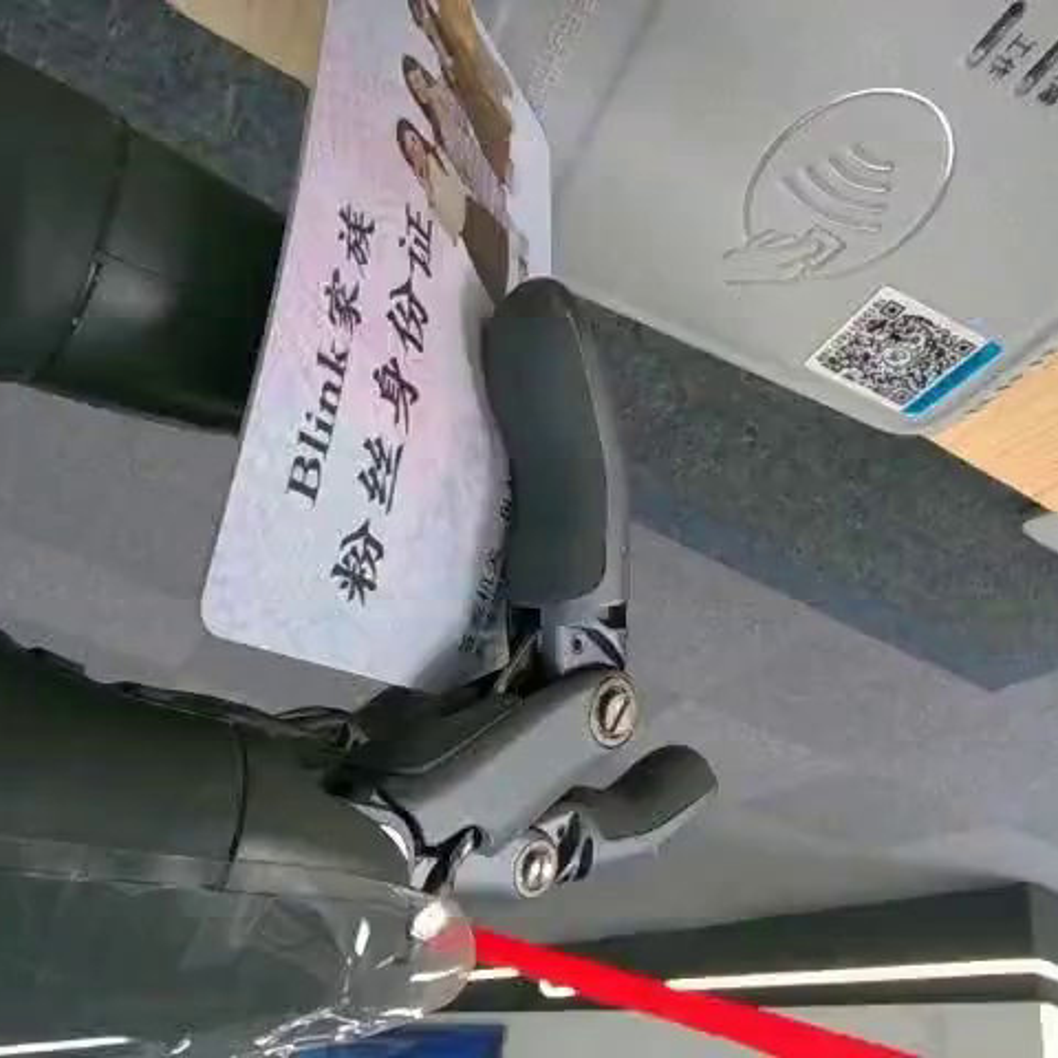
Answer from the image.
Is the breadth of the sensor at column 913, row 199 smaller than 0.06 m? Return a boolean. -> true
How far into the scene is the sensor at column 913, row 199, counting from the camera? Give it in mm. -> 140
